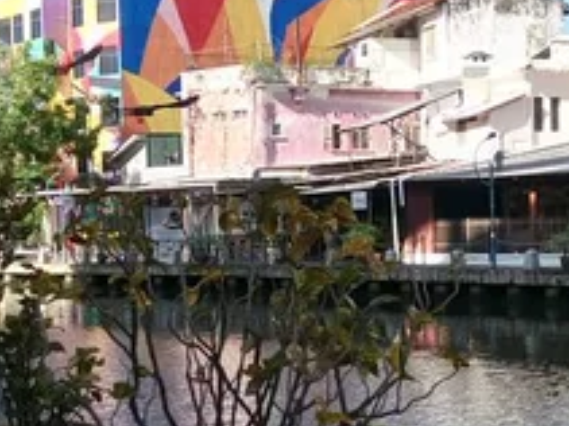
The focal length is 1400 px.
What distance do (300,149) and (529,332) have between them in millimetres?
24235

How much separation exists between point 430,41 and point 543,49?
14.4 feet

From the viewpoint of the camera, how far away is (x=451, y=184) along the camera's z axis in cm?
4425

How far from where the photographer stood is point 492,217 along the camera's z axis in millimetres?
38719

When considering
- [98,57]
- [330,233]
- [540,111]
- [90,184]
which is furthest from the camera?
[98,57]

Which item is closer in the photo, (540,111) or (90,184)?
(90,184)

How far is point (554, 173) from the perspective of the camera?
35.2 metres

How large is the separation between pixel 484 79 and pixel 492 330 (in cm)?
1777

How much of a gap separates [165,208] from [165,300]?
12.9m

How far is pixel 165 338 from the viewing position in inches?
1167

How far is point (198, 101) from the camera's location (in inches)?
2209

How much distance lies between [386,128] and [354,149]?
1515mm

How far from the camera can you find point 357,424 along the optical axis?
4741 millimetres

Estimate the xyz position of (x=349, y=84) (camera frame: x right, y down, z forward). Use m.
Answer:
(2.51, -4.92, 53.88)

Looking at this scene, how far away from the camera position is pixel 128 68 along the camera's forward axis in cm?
6331

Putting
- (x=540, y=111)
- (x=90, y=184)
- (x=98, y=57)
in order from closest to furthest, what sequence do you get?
1. (x=90, y=184)
2. (x=540, y=111)
3. (x=98, y=57)

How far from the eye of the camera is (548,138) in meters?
44.1

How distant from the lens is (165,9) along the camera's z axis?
64.4 meters

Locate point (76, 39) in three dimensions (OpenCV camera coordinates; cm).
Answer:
(-955, -803, 6560)

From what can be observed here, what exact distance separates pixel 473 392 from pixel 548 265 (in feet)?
57.4

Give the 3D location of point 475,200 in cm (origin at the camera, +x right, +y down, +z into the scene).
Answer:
(612, -39, 4444)
